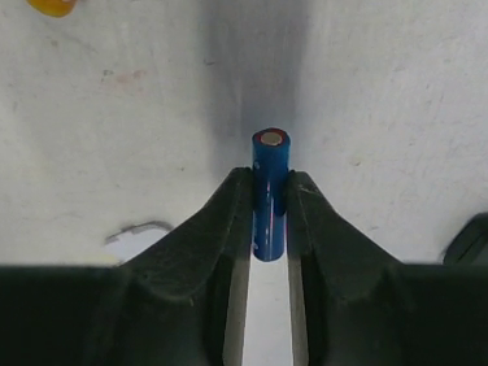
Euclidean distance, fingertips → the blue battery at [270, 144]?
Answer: Approximately 18 mm.
